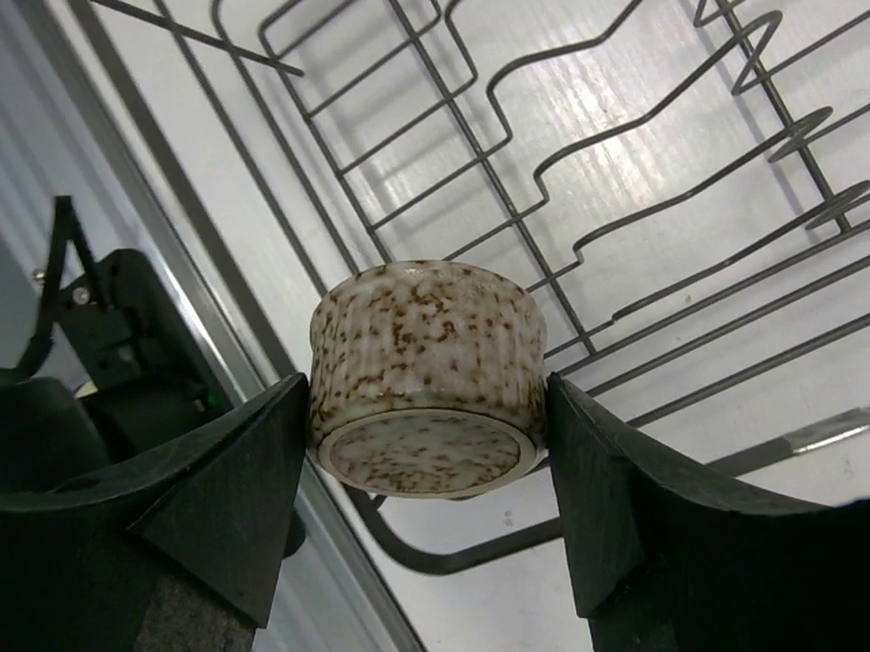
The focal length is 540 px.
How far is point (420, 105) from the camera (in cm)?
25.6
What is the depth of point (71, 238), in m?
0.270
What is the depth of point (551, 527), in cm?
27.6
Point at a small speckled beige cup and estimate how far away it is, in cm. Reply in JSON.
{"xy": [427, 374], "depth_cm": 12.0}
